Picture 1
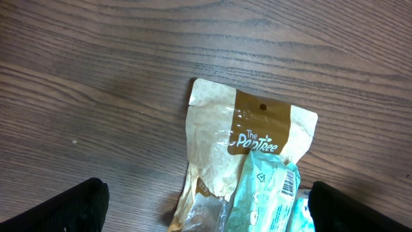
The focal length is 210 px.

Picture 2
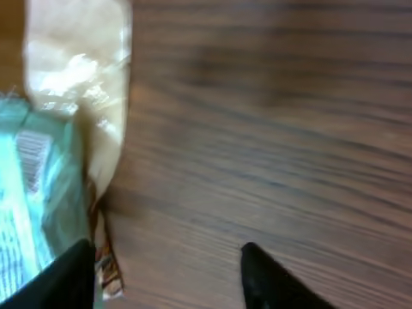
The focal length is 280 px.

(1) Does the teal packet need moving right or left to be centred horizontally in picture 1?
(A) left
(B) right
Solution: A
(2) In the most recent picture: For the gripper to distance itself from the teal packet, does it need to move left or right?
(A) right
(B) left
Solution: A
